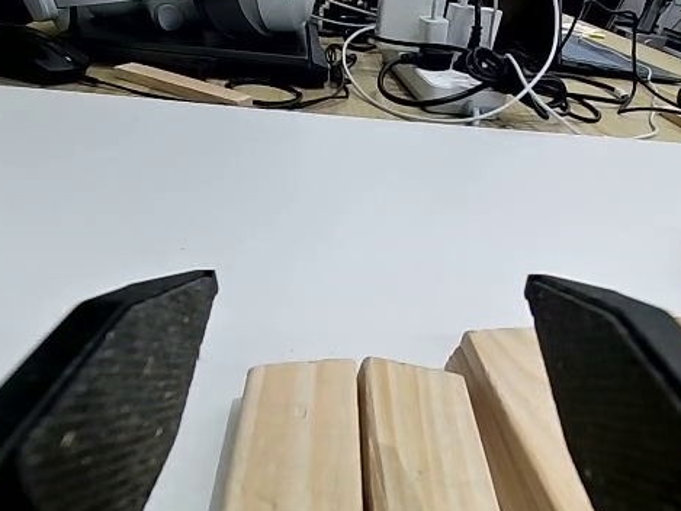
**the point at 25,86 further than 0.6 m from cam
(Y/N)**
N.

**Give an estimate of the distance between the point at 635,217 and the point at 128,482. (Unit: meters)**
Approx. 0.338 m.

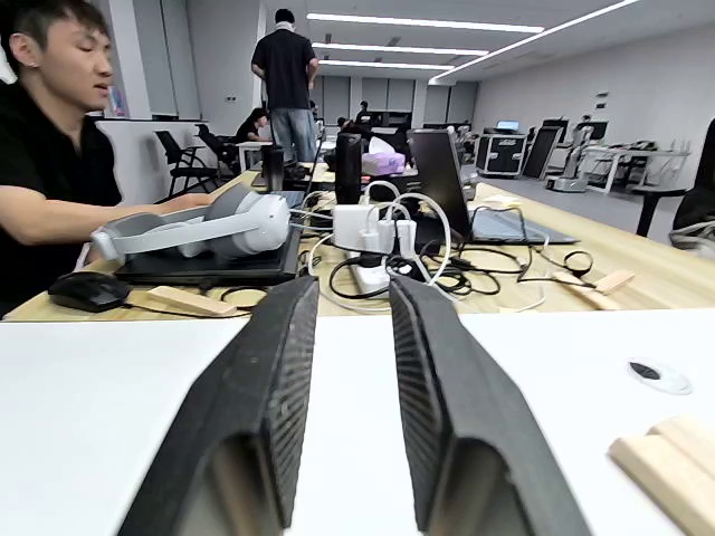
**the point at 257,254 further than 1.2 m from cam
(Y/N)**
N.

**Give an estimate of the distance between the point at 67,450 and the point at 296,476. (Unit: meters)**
Approx. 0.273 m.

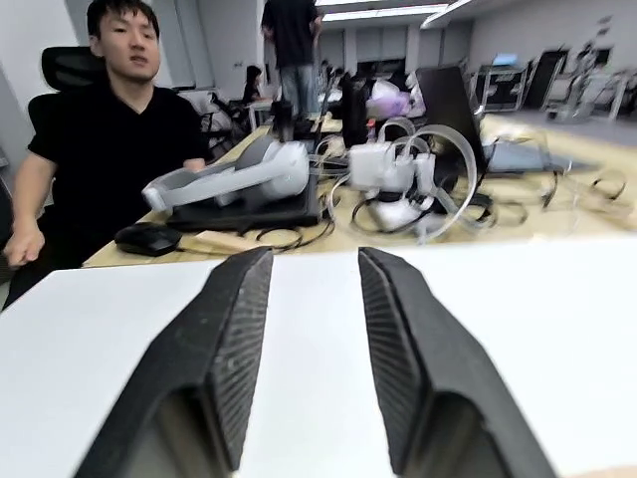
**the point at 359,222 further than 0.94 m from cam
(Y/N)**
N.

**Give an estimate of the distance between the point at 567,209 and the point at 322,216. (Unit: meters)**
Approx. 0.391 m.

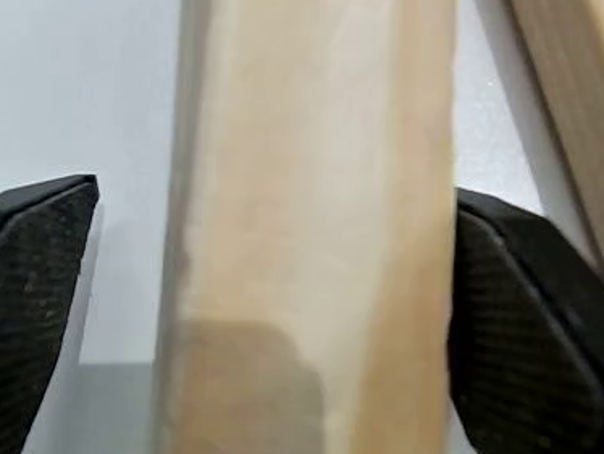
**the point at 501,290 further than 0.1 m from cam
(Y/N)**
N.

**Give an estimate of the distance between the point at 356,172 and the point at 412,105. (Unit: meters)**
Approx. 0.014 m.

